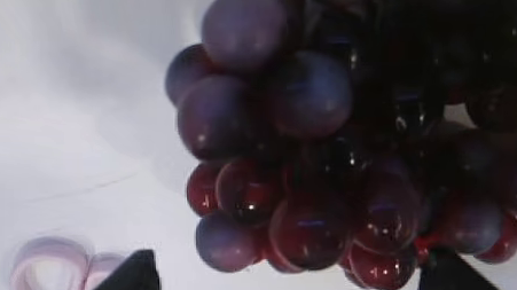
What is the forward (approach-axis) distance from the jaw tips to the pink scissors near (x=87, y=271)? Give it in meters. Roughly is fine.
0.08 m
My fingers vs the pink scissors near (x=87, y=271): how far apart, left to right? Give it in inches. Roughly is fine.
left 3 in
